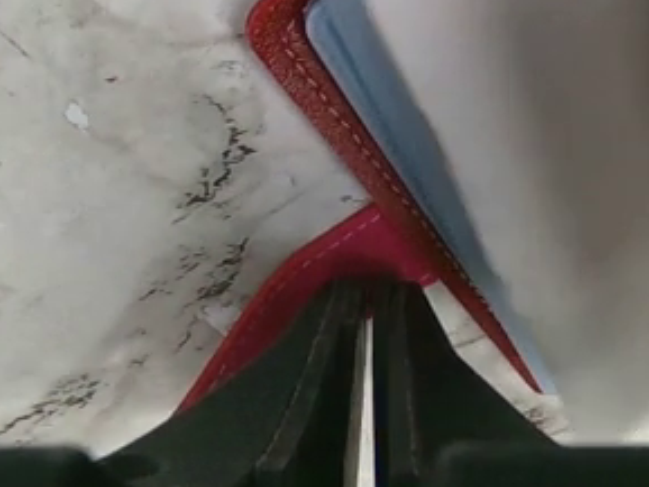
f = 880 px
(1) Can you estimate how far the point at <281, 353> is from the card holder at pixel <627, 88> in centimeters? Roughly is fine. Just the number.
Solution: 6
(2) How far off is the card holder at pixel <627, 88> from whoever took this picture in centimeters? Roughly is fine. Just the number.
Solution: 13
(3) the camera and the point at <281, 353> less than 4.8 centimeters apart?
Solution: No.
